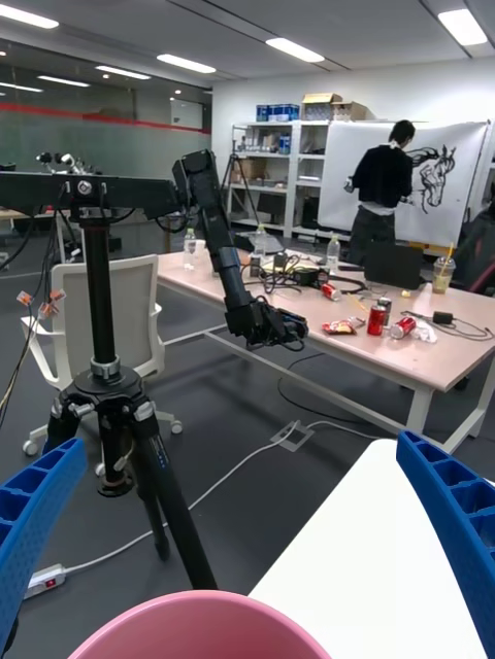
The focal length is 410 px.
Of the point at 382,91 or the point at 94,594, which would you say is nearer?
the point at 94,594

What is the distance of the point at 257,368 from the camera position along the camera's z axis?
108.10 inches

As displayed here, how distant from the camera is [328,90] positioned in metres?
6.535

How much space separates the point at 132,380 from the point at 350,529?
38.9cm

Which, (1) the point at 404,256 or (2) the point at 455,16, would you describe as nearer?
(1) the point at 404,256

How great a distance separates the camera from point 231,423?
2137mm

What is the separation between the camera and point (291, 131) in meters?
6.748

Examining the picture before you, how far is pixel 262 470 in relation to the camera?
181.6 cm

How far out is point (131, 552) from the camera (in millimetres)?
1408

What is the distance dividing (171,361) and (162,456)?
2.199 meters

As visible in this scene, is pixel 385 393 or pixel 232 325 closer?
pixel 232 325

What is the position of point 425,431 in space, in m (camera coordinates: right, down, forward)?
(0.974, 0.545, 2.176)

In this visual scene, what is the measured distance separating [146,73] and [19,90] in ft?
6.777

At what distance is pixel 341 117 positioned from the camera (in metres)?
6.252

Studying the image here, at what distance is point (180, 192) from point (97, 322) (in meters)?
0.226

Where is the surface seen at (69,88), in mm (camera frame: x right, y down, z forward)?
(-2707, -3759, 6171)

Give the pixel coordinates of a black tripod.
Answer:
[103, 391]

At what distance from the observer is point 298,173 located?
6817 mm
